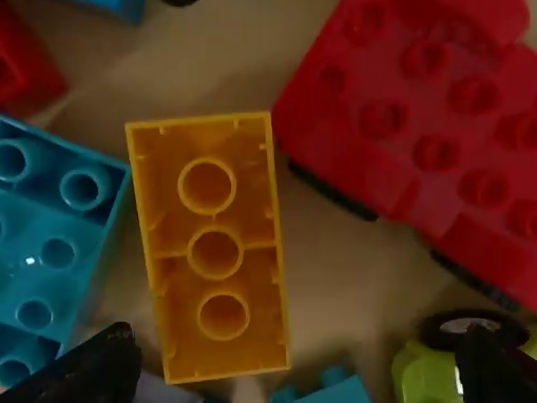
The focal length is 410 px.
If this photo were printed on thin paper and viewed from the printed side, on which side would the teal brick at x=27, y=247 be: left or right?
left
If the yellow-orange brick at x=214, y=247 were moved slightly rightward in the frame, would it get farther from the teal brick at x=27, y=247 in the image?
yes
